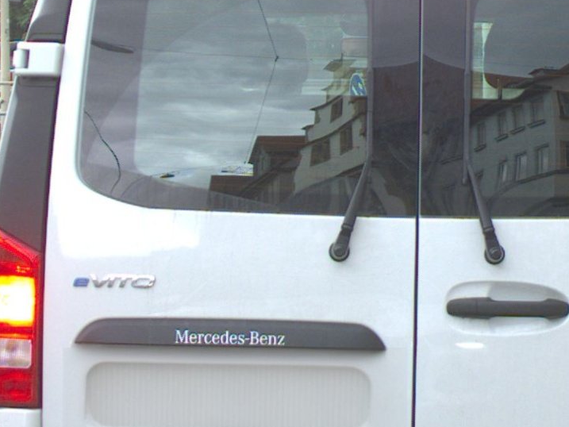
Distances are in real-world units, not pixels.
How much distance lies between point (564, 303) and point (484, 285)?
0.16 meters

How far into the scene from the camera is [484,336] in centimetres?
516

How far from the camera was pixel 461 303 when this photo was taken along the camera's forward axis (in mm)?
5161

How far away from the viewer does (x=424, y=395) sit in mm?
5149

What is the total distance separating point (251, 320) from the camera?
16.9ft

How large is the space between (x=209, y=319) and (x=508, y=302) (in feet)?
1.87

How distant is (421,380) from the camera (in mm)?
5165

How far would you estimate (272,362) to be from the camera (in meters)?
5.16

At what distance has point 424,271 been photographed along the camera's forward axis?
16.9ft

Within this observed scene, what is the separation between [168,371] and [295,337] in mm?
249

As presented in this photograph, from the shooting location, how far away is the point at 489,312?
5.16 metres

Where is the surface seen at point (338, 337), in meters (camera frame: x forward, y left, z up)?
(5.14, -0.10, -0.23)

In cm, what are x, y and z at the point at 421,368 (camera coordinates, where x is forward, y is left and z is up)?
(517, -26, -29)

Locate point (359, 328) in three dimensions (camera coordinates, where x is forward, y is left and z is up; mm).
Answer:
(5149, -143, -216)

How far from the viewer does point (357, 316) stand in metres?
5.17
